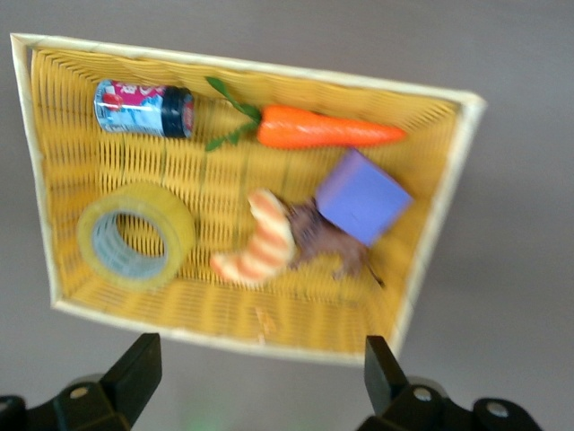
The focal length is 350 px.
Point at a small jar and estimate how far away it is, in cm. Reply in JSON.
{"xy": [160, 111], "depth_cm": 30.6}
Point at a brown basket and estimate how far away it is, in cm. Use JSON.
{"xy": [309, 316], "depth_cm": 41.5}
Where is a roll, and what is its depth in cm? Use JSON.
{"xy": [126, 268], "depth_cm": 38.4}
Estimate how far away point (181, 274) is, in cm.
43.4
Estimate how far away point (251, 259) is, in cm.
38.0
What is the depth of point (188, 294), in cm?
42.2
